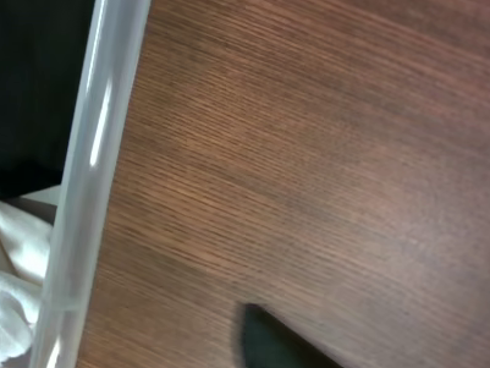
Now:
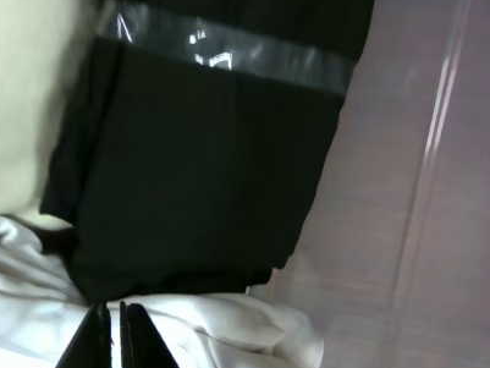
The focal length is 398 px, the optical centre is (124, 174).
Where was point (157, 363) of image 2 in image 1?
on the gripper
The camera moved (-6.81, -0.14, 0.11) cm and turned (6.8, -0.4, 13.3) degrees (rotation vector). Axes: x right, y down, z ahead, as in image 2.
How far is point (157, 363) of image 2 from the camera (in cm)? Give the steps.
Match in image 1: it moves with the camera, so can't triangulate
Estimated depth ~ 6.3 cm
